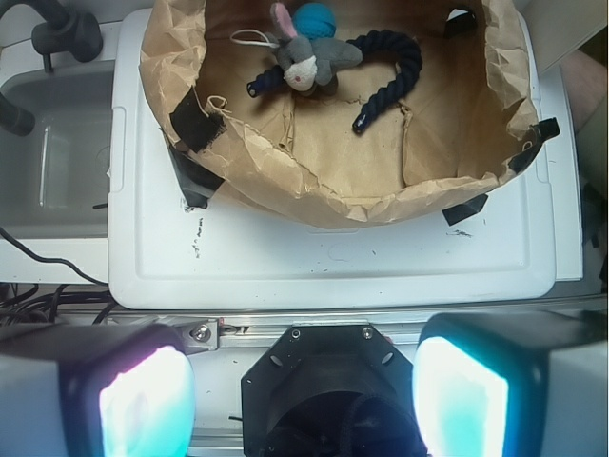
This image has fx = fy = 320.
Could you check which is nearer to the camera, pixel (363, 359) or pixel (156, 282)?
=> Pixel (363, 359)
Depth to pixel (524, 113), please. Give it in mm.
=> Approx. 172 mm
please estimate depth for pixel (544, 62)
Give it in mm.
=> Approx. 275 mm
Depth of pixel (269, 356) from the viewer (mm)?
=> Approx. 261 mm
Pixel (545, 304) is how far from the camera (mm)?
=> Approx. 272 mm
